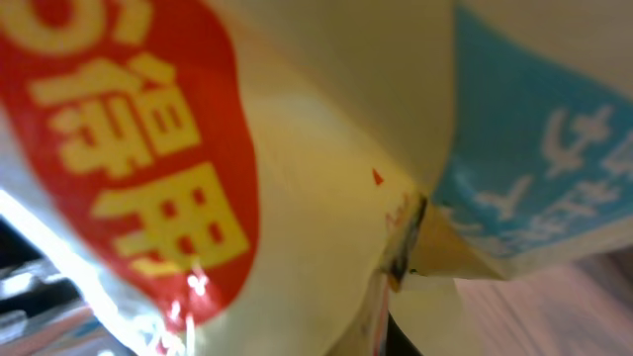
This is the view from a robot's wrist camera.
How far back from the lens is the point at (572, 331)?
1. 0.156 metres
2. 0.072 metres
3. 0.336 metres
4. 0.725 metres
1. 0.156 metres
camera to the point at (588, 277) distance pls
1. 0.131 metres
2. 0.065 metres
1. 0.131 metres
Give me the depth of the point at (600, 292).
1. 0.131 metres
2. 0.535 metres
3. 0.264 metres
1. 0.131 metres
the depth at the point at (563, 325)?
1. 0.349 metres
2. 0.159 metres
2. 0.159 metres
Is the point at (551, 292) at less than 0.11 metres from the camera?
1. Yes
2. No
2. No
